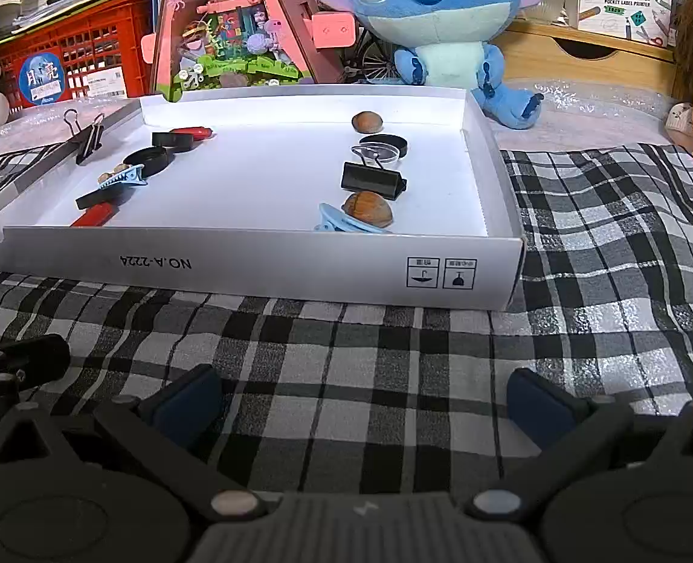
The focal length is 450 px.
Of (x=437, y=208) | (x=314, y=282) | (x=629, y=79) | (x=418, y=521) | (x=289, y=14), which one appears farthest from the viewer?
(x=629, y=79)

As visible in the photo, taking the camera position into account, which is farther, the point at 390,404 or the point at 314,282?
the point at 314,282

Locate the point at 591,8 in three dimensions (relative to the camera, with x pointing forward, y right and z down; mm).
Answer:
(359, 255, -287)

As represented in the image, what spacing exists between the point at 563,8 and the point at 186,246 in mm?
461

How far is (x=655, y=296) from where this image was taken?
6.69 inches

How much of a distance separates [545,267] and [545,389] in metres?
0.106

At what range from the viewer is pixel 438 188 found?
25.8 centimetres

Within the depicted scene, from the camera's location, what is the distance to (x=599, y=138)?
324mm

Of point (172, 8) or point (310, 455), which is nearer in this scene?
point (310, 455)

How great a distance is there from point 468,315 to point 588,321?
52 millimetres

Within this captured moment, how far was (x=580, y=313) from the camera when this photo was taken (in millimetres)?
171

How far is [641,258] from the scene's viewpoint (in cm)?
18.6

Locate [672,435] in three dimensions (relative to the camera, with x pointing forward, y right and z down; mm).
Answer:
(61, 57, 28)

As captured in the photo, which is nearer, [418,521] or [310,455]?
[418,521]

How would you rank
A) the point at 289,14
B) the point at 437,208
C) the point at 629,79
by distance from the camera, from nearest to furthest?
the point at 437,208
the point at 289,14
the point at 629,79

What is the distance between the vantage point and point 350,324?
0.173 metres

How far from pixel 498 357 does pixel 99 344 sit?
16.0 cm

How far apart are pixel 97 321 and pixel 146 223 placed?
8.1cm

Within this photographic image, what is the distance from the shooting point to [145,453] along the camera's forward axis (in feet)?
0.219

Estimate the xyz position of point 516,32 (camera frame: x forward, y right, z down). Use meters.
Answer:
(0.388, 0.173, -0.256)

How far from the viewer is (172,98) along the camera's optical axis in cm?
36.1

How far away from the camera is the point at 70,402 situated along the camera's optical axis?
0.146 metres

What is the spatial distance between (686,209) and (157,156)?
1.174 ft
